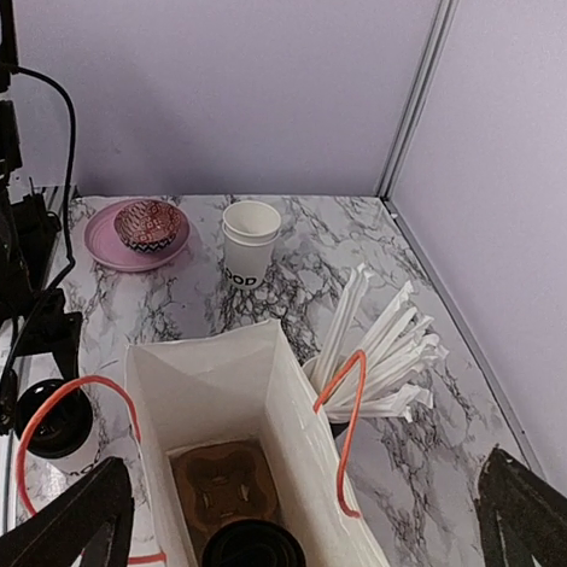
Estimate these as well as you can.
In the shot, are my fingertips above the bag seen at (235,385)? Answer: Nope.
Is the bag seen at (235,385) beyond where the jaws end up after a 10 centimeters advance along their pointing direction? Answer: Yep.
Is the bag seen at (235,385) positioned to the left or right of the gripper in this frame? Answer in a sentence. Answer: The lateral correction needed for the bag seen at (235,385) is to the left.
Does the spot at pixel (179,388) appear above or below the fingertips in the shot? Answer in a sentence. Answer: The spot at pixel (179,388) appears above the fingertips in the shot.
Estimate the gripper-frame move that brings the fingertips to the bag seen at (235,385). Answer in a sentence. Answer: Move 5.7 centimeters to the left, 14.9 centimeters down and 20.8 centimeters forward.
